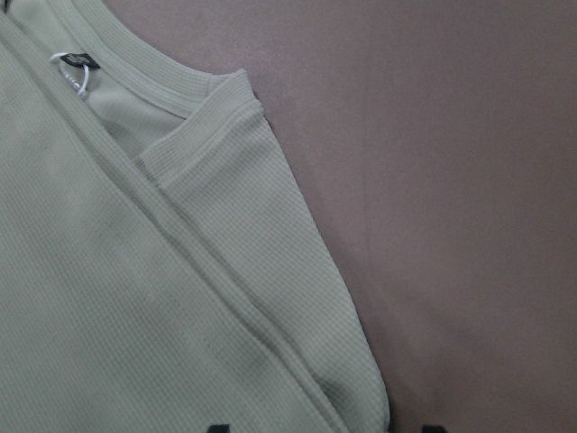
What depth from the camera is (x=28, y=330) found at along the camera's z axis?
191 millimetres

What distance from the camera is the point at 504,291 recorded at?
0.16m

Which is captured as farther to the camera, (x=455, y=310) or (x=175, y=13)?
(x=175, y=13)

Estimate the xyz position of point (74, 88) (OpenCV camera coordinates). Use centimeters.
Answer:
(-11.7, -6.8, 22.5)

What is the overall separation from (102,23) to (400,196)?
189mm

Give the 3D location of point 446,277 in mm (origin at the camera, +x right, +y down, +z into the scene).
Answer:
(64, 25, 169)

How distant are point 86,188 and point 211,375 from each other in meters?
0.11

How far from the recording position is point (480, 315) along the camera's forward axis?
0.16m

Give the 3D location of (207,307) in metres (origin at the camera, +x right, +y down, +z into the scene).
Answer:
(-0.035, 0.040, 0.179)

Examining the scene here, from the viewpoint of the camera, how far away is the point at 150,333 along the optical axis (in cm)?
18.1

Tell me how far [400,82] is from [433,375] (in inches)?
5.07

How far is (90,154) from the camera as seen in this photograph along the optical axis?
0.21 m

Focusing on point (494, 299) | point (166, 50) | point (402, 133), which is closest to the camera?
point (494, 299)

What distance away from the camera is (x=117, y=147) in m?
0.21

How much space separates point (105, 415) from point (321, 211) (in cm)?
12.6

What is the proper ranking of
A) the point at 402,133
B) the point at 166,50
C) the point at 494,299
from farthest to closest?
1. the point at 166,50
2. the point at 402,133
3. the point at 494,299

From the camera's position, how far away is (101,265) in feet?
0.64

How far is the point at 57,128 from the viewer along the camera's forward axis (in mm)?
216

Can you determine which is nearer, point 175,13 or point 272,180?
point 272,180

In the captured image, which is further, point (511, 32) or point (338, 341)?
point (511, 32)

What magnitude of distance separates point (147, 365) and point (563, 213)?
0.599 feet

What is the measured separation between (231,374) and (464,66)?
0.561ft

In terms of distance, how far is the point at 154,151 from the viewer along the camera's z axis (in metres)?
0.20
